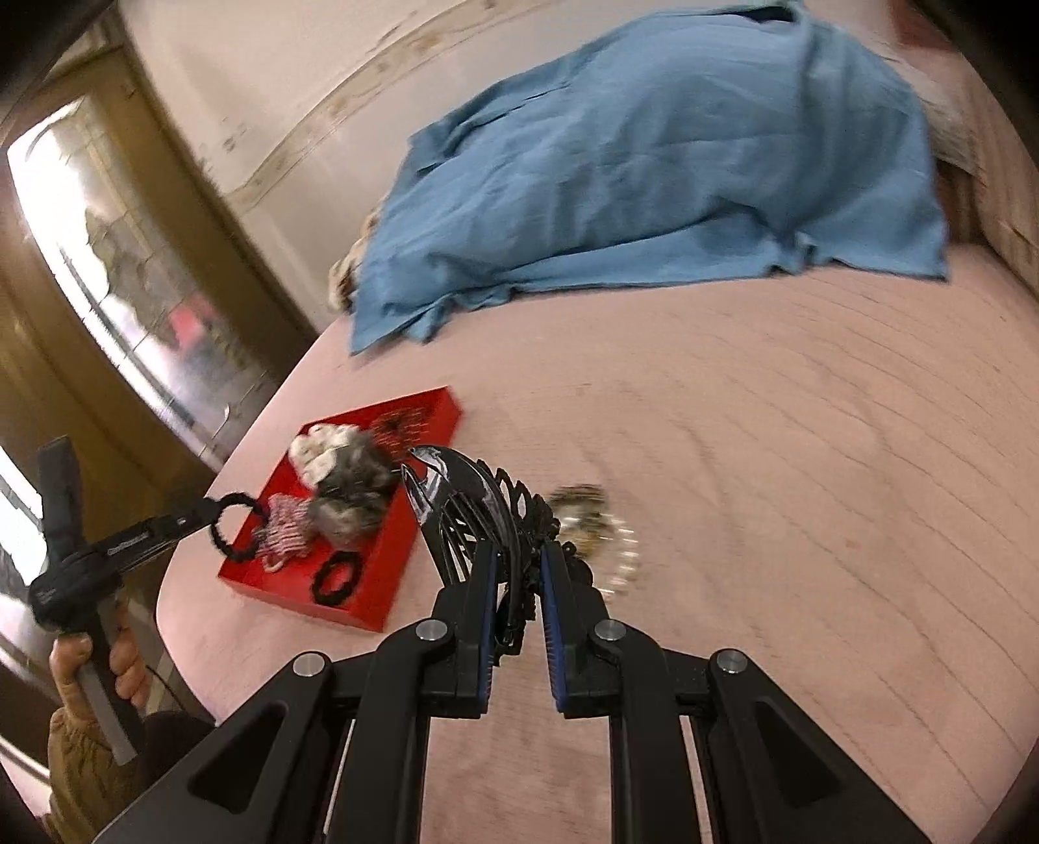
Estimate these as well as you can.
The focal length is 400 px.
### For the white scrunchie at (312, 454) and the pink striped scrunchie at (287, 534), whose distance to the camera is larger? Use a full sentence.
In this photo, of the white scrunchie at (312, 454) and the pink striped scrunchie at (287, 534), the more distant one is the white scrunchie.

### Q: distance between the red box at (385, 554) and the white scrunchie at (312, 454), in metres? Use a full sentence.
distance from the red box at (385, 554) to the white scrunchie at (312, 454) is roughly 0.209 metres

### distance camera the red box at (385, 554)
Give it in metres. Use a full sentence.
From the viewpoint of this photo, the red box at (385, 554) is 0.274 metres away.

